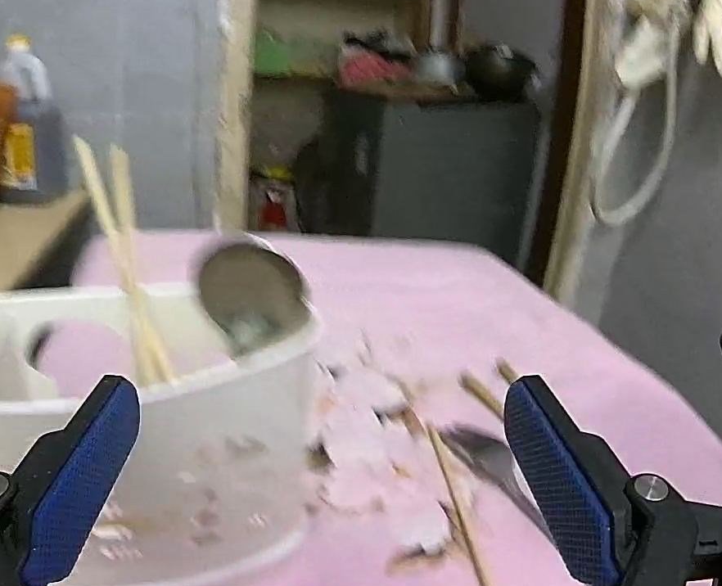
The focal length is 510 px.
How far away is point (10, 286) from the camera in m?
0.404

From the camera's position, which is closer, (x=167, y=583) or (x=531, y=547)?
(x=167, y=583)

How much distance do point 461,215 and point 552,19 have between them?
2.047 feet

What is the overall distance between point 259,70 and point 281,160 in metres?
0.397

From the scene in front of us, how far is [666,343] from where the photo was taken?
0.901 meters

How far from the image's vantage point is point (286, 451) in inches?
7.02

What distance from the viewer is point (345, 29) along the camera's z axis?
6.262 ft

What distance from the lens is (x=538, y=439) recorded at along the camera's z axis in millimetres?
95

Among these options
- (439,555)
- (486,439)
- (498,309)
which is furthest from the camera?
(498,309)

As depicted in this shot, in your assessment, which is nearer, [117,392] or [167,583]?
[117,392]

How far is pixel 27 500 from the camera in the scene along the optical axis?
63 mm

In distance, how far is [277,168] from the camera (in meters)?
2.002

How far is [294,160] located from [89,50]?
3.952 feet

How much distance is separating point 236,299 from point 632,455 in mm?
276

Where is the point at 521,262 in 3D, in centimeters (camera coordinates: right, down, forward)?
(48.3, -8.5, 145.4)

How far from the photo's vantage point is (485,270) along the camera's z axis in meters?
0.568

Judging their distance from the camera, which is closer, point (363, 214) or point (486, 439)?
point (486, 439)

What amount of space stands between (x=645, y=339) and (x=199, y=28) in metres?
1.043

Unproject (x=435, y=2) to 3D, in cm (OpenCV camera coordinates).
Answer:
(32.9, -117.9, 180.7)

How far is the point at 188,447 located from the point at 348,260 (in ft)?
1.309

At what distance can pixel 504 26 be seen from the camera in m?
1.428

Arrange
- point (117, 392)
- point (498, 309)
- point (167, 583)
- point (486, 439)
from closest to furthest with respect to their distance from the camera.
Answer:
1. point (117, 392)
2. point (167, 583)
3. point (486, 439)
4. point (498, 309)

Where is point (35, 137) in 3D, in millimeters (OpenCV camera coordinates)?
(-451, -209, 569)
